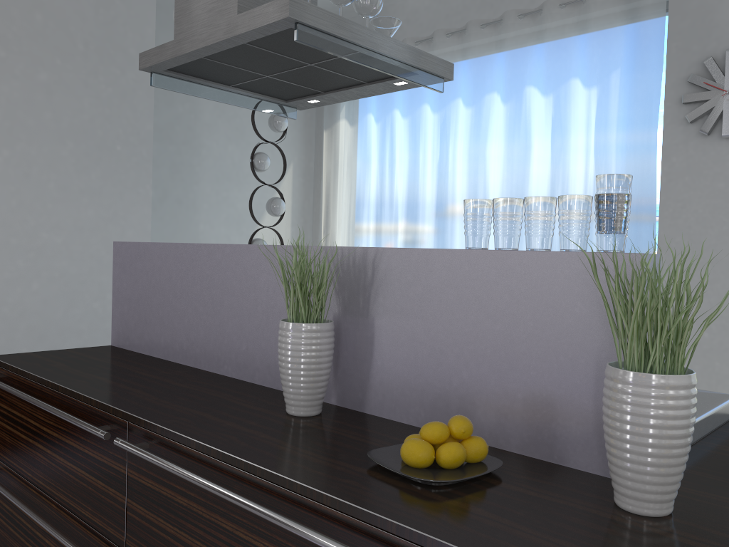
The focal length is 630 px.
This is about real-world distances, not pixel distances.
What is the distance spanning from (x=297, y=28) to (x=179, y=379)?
1.21 m

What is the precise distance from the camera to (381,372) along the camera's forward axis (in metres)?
1.66

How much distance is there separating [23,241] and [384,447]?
3009 mm

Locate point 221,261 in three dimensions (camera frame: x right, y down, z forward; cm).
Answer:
(-49, -4, 216)

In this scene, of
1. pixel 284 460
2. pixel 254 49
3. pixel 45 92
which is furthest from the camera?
pixel 45 92

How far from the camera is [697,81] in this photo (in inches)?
147

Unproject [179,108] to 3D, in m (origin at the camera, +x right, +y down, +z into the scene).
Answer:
(-1.52, -1.35, 5.18)

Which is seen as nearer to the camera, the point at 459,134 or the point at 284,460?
the point at 284,460

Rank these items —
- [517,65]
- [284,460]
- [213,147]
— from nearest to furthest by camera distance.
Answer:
1. [284,460]
2. [517,65]
3. [213,147]

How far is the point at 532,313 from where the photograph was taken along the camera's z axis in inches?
53.8

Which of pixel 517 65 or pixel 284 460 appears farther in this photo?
pixel 517 65

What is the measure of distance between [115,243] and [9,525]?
1134 millimetres

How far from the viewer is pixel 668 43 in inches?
153

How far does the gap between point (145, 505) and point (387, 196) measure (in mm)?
4236

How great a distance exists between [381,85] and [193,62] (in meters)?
0.80

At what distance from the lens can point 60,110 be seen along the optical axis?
3668 millimetres

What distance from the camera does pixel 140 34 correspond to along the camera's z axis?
4005 mm

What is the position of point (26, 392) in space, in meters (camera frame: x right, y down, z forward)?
(-1.13, 0.40, 2.11)

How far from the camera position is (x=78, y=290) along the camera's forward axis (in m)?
3.79

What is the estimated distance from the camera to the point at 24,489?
2.12m

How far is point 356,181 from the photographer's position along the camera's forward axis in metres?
5.78

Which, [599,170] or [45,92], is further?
[599,170]

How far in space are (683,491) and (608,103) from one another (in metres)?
3.56
